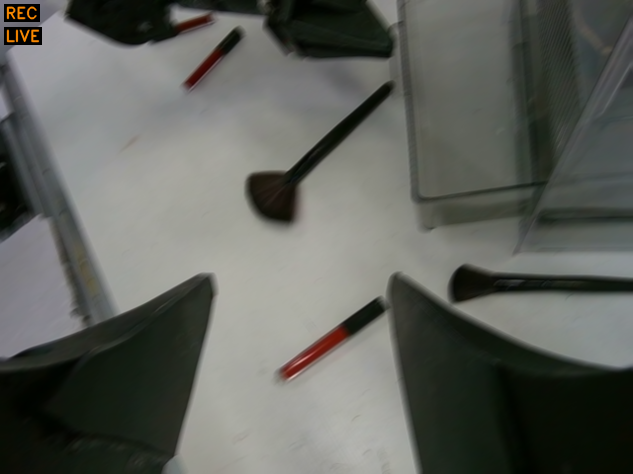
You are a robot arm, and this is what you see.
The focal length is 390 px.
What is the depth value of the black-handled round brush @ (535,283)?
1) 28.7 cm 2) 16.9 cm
1)

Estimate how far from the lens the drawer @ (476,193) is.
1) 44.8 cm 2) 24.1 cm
2)

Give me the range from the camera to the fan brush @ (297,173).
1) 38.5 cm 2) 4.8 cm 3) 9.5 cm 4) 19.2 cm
1)

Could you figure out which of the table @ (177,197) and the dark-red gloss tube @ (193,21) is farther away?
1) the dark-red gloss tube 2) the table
1)

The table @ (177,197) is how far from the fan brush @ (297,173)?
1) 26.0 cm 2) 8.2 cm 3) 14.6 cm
3)

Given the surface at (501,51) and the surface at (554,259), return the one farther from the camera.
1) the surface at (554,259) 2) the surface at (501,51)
2)

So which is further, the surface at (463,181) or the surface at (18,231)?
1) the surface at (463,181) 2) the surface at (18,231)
2)

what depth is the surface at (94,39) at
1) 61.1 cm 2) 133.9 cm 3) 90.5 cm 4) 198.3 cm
1)

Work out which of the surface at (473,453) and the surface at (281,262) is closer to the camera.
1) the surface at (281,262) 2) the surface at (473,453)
2)

